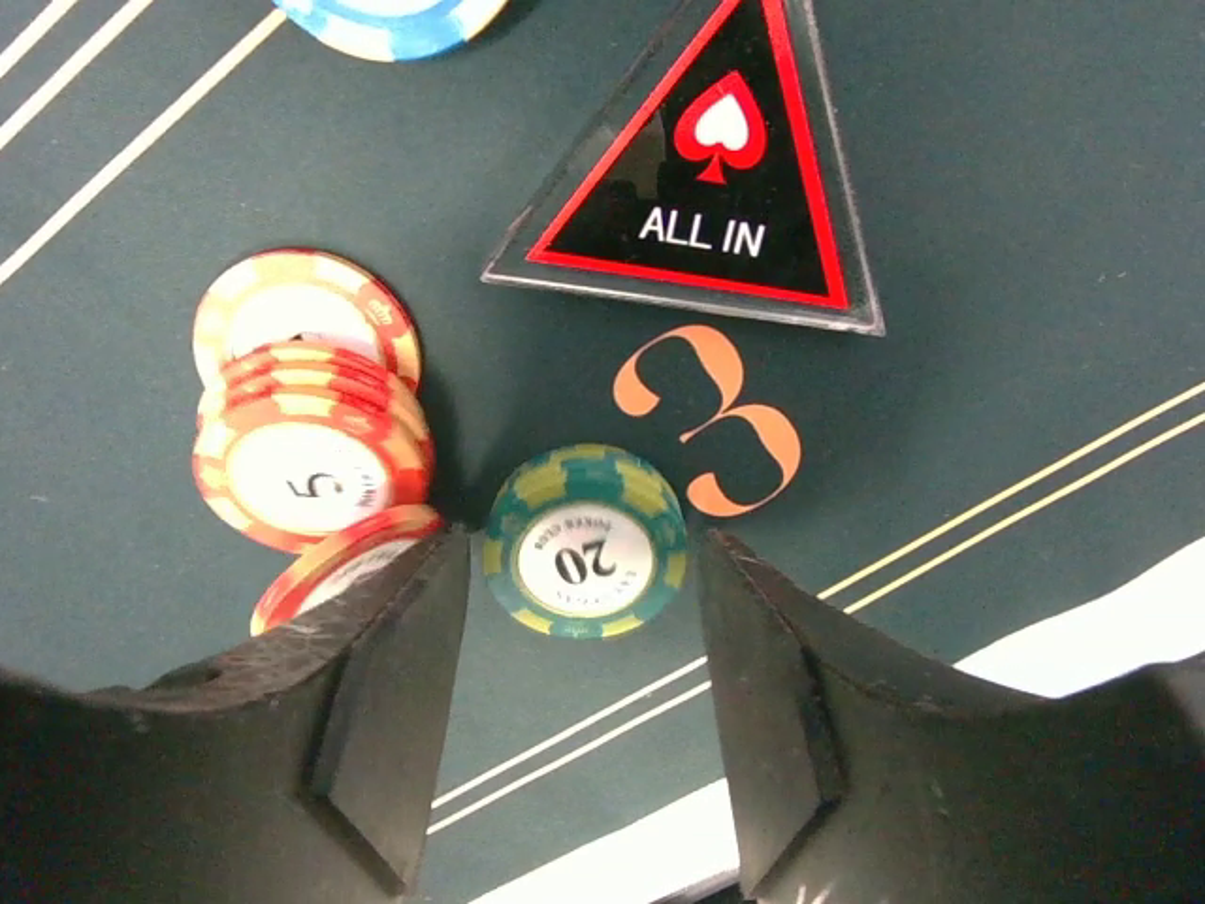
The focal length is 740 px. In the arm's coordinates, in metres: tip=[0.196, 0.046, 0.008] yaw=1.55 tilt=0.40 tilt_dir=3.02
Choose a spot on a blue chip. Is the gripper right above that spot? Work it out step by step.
Blue chip: at (369, 29)
Spot straight below the gripper: (583, 542)
Error right in the image ≈ -0.029 m
Error up in the image ≈ 0.089 m
Image right, in the arm's axes = (cos(yaw), sin(yaw)) = (cos(1.55), sin(1.55)) = (0.021, 1.000)
Image up, in the arm's axes = (-sin(yaw), cos(yaw)) = (-1.000, 0.021)
Move = error right × image right + error up × image up = -0.029 × (0.021, 1.000) + 0.089 × (-1.000, 0.021) = (-0.090, -0.027) m
Goal = tip + move = (0.196, 0.046) + (-0.090, -0.027) = (0.106, 0.019) m
Distance to move = √((-0.090)² + (-0.027)²) = 0.094 m
Lined up (within 0.02 m)? 0.094 ≥ 0.02, so no
